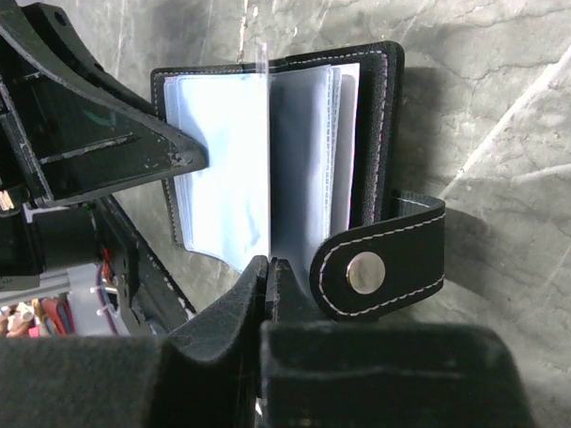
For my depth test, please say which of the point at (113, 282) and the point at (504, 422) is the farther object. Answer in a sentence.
Of the two, the point at (113, 282) and the point at (504, 422), the farther is the point at (113, 282).
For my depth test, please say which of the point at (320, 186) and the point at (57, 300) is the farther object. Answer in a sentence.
Of the two, the point at (320, 186) and the point at (57, 300), the farther is the point at (57, 300).
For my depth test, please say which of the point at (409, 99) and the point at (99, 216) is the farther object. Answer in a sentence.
Of the two, the point at (409, 99) and the point at (99, 216), the farther is the point at (99, 216).
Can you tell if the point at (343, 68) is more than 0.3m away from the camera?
no
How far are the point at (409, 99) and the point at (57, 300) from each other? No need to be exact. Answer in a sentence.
The real-world distance between the point at (409, 99) and the point at (57, 300) is approximately 0.84m.
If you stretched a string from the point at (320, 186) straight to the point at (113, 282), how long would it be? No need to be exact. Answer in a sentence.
The actual distance between the point at (320, 186) and the point at (113, 282) is close to 0.34m.
